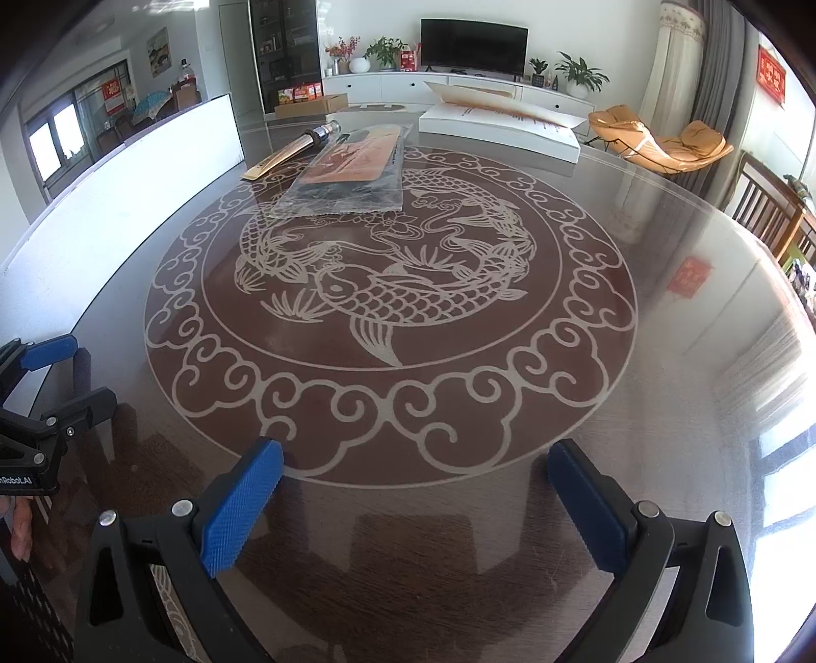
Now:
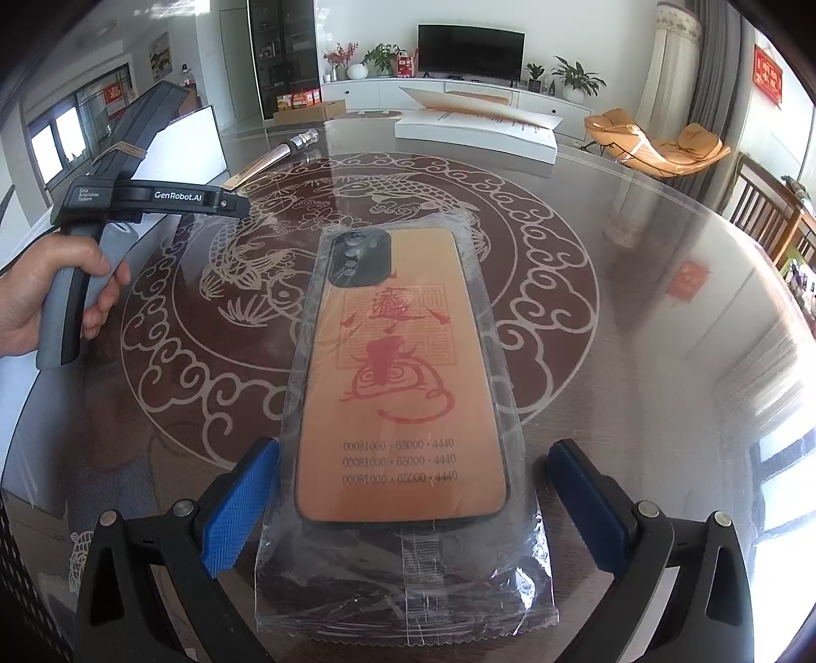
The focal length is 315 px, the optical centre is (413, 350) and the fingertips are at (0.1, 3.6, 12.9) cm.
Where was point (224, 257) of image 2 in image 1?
[259, 248]
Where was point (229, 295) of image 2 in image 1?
[272, 288]
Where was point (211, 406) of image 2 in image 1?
[267, 409]
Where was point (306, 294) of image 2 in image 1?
[362, 288]
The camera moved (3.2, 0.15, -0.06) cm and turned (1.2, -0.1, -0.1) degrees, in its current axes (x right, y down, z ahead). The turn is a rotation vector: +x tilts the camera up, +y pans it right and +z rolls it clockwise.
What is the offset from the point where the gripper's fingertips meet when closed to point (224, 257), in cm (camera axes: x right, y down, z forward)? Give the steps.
Match in image 1: (259, 248)
Lens distortion: too large to triangulate
Depth by eye: about 19.1 cm
Right of the camera: about -13.7 cm
Down from the camera: about -6.7 cm
Offset = (right, down, depth) - fingertips = (-13.7, -6.7, 19.1) - (0.1, 3.6, 12.9) = (-13.8, -10.3, 6.2) cm
Between the fingers? no
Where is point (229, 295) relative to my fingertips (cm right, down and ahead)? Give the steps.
Match in image 1: (272, 288)
Lens distortion: too large to triangulate
Depth by eye: about 16.7 cm
Right of the camera: about -11.2 cm
Down from the camera: about -3.4 cm
Offset = (right, down, depth) - fingertips = (-11.2, -3.4, 16.7) - (0.1, 3.6, 12.9) = (-11.3, -7.0, 3.8) cm
Between the fingers? no
